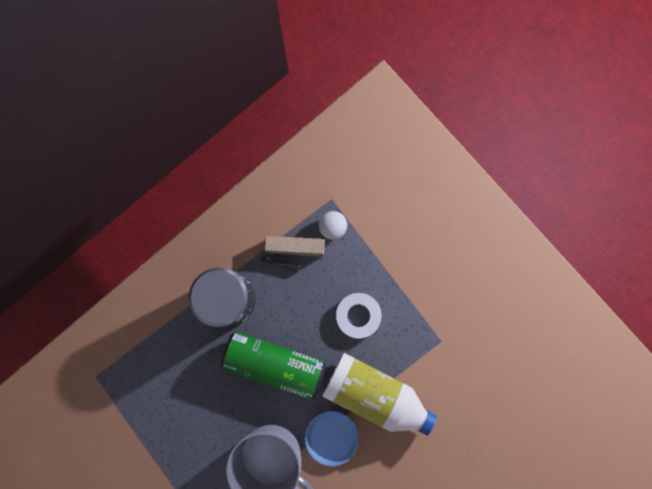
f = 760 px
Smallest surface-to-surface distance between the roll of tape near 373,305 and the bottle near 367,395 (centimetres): 2.5
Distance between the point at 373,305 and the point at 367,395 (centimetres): 12.7
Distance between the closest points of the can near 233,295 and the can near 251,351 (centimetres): 0.8
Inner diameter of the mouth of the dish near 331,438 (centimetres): 6.9
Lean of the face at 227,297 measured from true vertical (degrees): 90
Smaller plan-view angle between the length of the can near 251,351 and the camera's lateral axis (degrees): 19
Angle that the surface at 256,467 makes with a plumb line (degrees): 90
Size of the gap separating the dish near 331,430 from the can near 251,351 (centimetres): 2.5
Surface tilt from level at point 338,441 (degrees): 0
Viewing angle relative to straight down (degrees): 6
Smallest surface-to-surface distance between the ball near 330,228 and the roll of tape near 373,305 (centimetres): 7.9
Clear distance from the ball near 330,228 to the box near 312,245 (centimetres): 0.5
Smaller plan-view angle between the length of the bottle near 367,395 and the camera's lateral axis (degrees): 27
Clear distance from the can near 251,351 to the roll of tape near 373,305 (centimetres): 4.8
